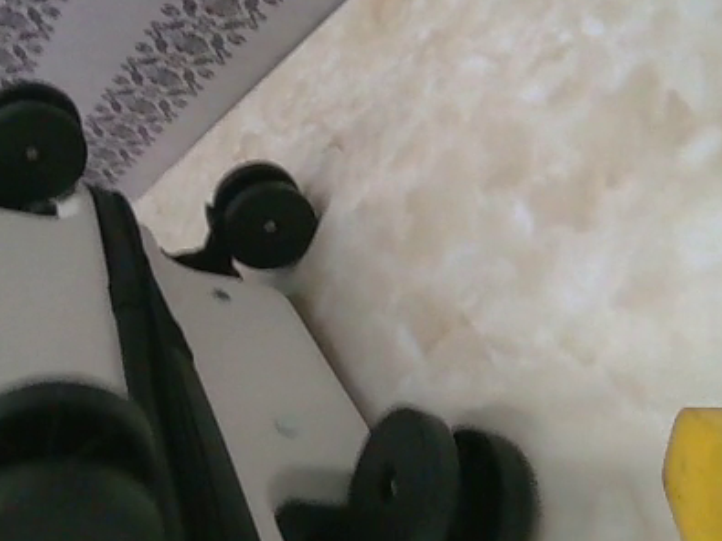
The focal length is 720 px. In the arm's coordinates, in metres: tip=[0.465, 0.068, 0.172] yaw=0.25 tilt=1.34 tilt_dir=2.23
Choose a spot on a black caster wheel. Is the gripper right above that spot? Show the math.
Black caster wheel: pixel (264, 220)
Where the gripper would land: right of the picture
Gap right in the picture ≈ -0.244 m
Gap up in the picture ≈ 0.214 m
Picture right, in the arm's axes = (cos(yaw), sin(yaw)) = (cos(0.25), sin(0.25)) = (0.969, 0.247)
Picture up, in the arm's axes = (-sin(yaw), cos(yaw)) = (-0.247, 0.969)
Move = gap right * picture right + gap up * picture up = -0.244 * (0.969, 0.247) + 0.214 * (-0.247, 0.969) = (-0.289, 0.147) m
New position = tip + move = (0.465, 0.068) + (-0.289, 0.147) = (0.176, 0.215) m
Distance to move = sqrt((-0.289)^2 + 0.147^2) = 0.324 m
Lined up (within 0.02 m)? 0.324 >= 0.02, so no
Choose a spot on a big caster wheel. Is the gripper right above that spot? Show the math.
Big caster wheel: pixel (24, 152)
Where the gripper would land: right of the picture
Gap right in the picture ≈ -0.251 m
Gap up in the picture ≈ 0.214 m
Picture right, in the arm's axes = (cos(yaw), sin(yaw)) = (cos(0.25), sin(0.25)) = (0.969, 0.247)
Picture up, in the arm's axes = (-sin(yaw), cos(yaw)) = (-0.247, 0.969)
Move = gap right * picture right + gap up * picture up = -0.251 * (0.969, 0.247) + 0.214 * (-0.247, 0.969) = (-0.296, 0.145) m
New position = tip + move = (0.465, 0.068) + (-0.296, 0.145) = (0.169, 0.213) m
Distance to move = sqrt((-0.296)^2 + 0.145^2) = 0.330 m
Lined up (within 0.02 m)? 0.330 >= 0.02, so no
